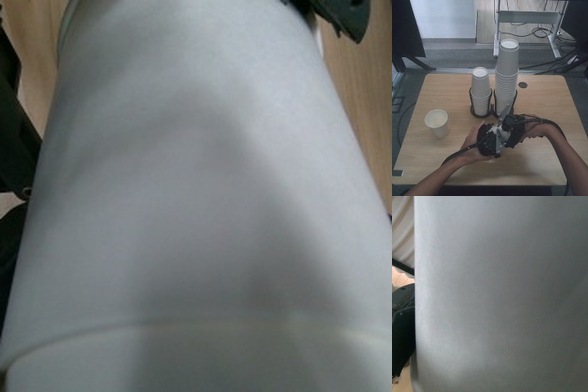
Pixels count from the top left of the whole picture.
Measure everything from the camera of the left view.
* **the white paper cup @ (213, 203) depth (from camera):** 0.055 meters
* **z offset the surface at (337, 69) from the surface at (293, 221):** 0.144 meters
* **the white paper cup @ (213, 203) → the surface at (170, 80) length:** 0.025 meters
